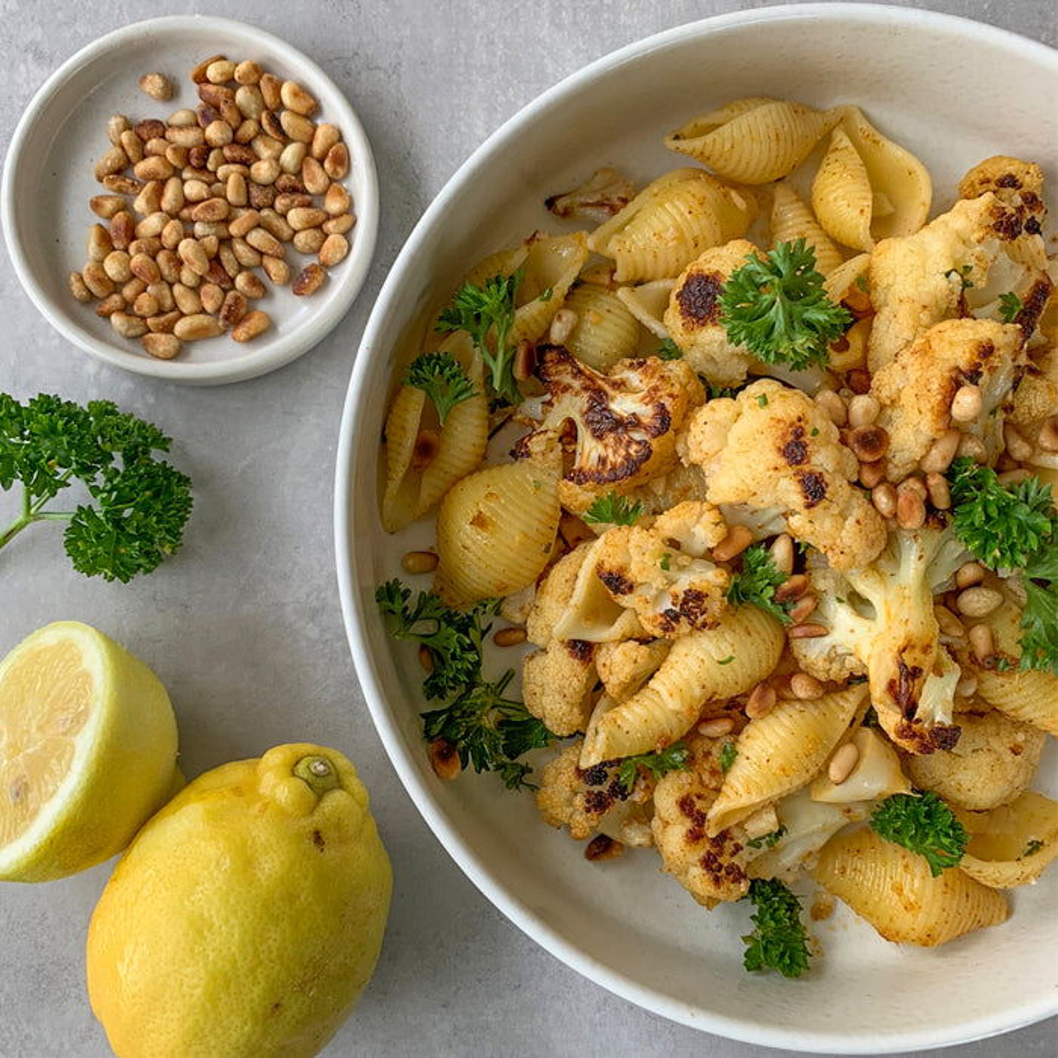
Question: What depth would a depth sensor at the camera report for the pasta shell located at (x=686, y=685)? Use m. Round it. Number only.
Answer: 0.37

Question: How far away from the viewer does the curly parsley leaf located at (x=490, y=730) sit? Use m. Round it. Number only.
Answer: 0.40

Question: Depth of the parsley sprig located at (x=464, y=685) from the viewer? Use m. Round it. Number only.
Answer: 0.40

